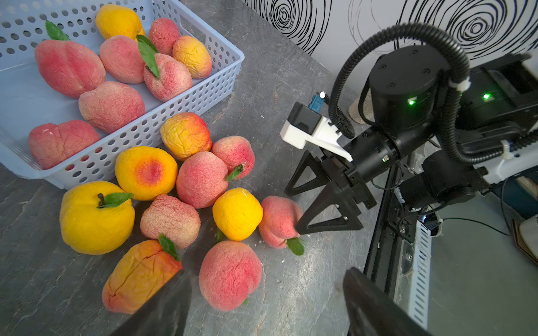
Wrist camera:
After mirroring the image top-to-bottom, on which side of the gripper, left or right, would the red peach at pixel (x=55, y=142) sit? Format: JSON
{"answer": "left"}

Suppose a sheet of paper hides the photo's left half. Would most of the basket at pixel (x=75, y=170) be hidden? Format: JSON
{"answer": "yes"}

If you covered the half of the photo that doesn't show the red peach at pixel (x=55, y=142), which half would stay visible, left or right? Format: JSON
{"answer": "left"}

